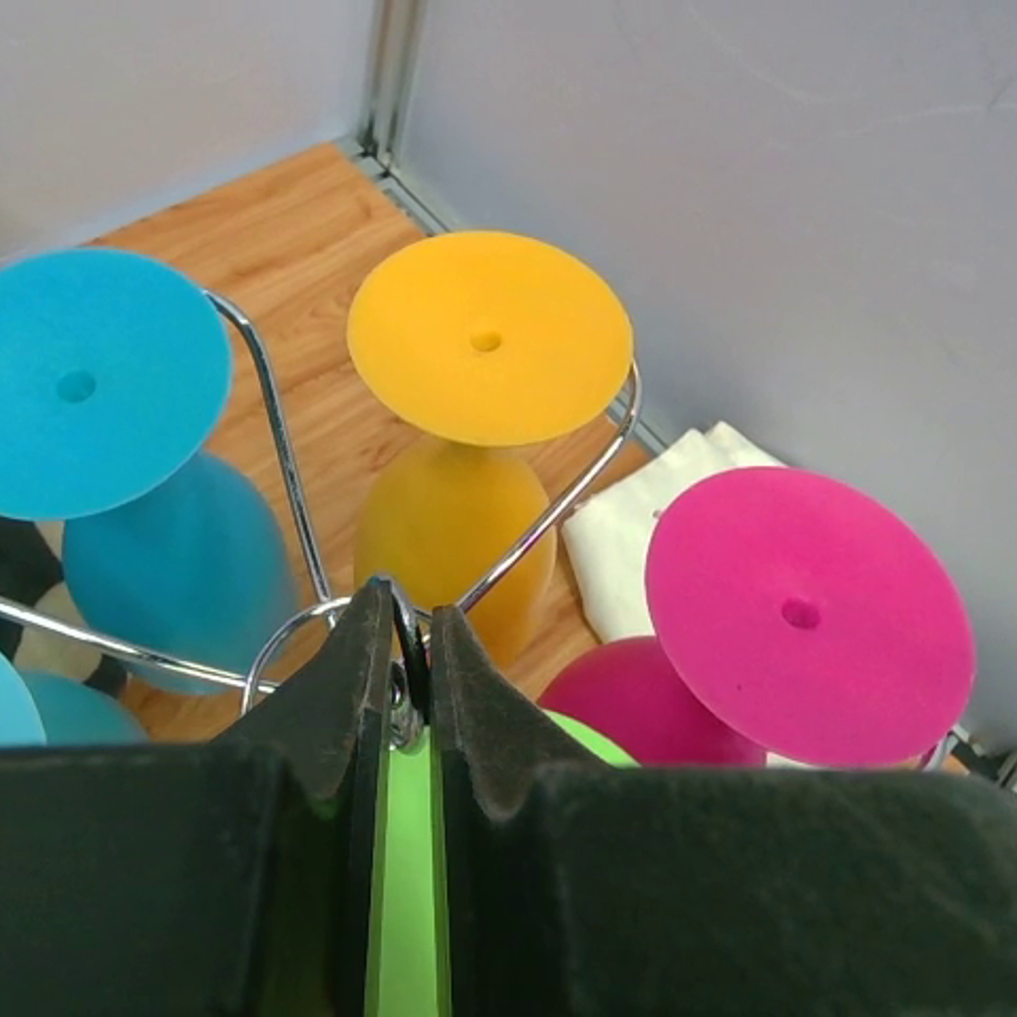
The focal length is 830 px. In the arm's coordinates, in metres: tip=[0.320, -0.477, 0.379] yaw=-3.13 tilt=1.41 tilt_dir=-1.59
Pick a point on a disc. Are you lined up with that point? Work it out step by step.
Disc: at (486, 337)
Spot straight below the gripper: (396, 661)
Error right in the picture: about 0.022 m
Error up in the picture: about 0.095 m
Picture right, in the arm's axes = (cos(yaw), sin(yaw)) = (cos(-3.13), sin(-3.13)) = (-1.000, -0.012)
Picture up, in the arm's axes = (-sin(yaw), cos(yaw)) = (0.012, -1.000)
Move = error right * picture right + error up * picture up = 0.022 * (-1.000, -0.012) + 0.095 * (0.012, -1.000) = (-0.021, -0.095) m
New position = tip + move = (0.320, -0.477) + (-0.021, -0.095) = (0.299, -0.572) m
Distance to move = sqrt((-0.021)^2 + (-0.095)^2) = 0.097 m
Lined up (within 0.02 m)? 0.097 >= 0.02, so no
